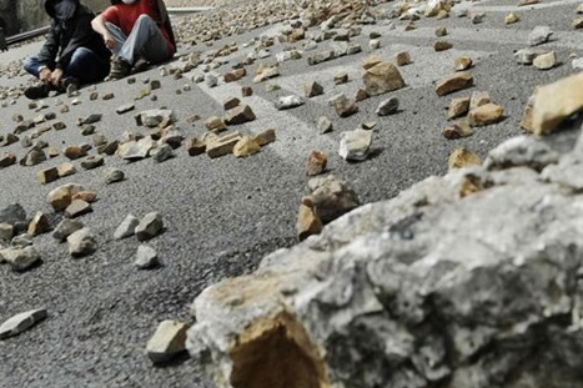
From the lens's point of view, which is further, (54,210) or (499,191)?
(54,210)

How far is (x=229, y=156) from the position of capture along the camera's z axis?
3.90 m

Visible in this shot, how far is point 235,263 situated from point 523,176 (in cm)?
141

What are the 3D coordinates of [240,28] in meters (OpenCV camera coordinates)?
(-0.84, -2.75, 12.53)

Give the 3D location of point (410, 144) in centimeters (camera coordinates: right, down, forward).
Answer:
(51, -21, 319)

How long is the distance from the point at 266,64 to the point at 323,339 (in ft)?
19.4

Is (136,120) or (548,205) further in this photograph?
(136,120)

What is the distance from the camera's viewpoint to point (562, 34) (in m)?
4.51

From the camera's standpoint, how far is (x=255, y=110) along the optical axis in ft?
16.3

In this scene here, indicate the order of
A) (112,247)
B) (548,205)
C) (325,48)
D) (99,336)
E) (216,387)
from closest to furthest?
(548,205) < (216,387) < (99,336) < (112,247) < (325,48)

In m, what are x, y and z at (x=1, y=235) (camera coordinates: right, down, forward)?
(-1.24, 0.17, 3.48)

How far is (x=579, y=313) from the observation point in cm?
99

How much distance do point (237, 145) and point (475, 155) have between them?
1.50m

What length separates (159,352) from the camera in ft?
6.48

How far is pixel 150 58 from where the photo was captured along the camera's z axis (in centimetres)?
947

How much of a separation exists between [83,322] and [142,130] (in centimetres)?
309

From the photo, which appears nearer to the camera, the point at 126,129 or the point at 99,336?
the point at 99,336

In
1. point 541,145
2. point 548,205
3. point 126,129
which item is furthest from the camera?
point 126,129

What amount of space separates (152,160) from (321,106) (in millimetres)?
1013

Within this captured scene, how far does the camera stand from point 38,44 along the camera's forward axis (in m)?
32.2

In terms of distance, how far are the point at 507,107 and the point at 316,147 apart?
0.92 meters

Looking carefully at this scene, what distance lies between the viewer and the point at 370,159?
10.4 feet

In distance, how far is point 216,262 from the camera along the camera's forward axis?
8.34 feet
